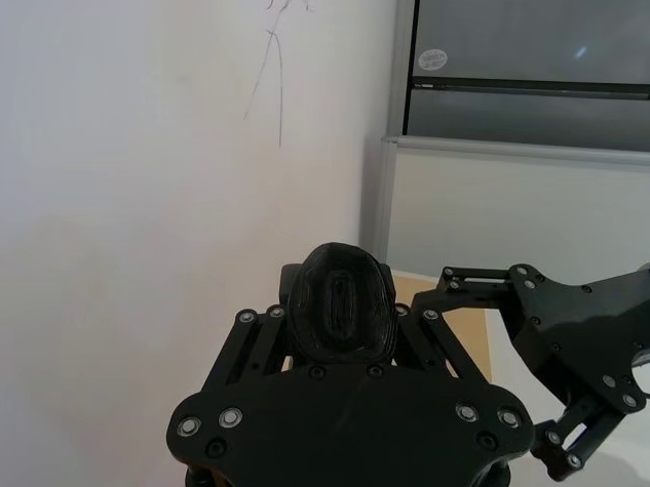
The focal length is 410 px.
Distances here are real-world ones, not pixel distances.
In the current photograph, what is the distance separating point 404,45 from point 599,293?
0.941 meters

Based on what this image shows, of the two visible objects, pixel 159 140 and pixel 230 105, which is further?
pixel 230 105

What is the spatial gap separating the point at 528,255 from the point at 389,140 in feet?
1.358

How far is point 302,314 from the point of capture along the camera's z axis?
0.483ft

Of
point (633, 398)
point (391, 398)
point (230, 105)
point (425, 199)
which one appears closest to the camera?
point (391, 398)

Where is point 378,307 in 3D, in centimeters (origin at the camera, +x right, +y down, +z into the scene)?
(2.0, 2.3, 14.9)

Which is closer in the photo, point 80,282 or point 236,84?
point 80,282

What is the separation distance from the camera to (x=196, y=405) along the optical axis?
0.343 ft

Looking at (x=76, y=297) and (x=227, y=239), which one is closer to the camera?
(x=76, y=297)

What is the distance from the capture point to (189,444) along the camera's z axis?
94 mm

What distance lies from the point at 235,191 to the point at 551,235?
0.775 meters

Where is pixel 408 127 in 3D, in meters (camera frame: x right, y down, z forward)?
(0.242, -0.338, 1.170)

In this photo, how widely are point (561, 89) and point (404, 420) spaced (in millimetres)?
1191

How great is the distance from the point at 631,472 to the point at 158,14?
80.5cm

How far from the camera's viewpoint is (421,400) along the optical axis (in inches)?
4.11

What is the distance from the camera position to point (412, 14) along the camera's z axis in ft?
3.234

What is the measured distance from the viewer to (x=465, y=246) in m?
0.957

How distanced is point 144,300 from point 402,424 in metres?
0.263

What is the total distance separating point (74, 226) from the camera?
0.778 feet

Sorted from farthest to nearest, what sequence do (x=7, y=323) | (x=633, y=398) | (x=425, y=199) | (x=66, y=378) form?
(x=425, y=199) → (x=66, y=378) → (x=7, y=323) → (x=633, y=398)

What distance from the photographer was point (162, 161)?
29.0 cm

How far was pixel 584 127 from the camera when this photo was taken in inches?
41.28

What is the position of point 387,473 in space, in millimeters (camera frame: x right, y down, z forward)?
(13, 49, 87)
